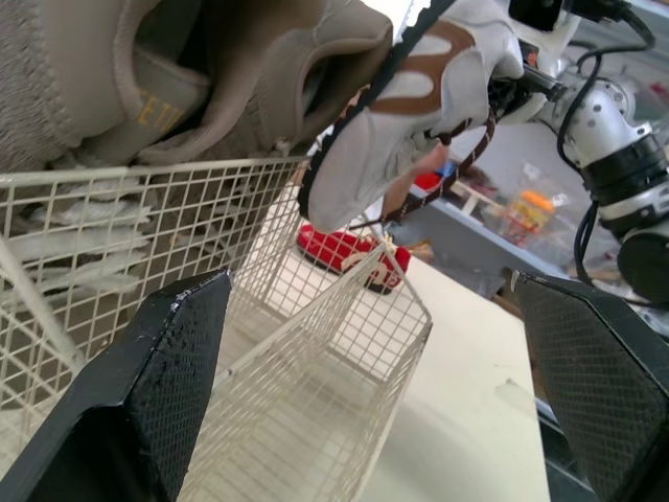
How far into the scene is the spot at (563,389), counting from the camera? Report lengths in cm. 7.9 centimeters
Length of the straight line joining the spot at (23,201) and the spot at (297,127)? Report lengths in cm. 14.9 centimeters
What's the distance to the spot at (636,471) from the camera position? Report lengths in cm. 6.1 centimeters
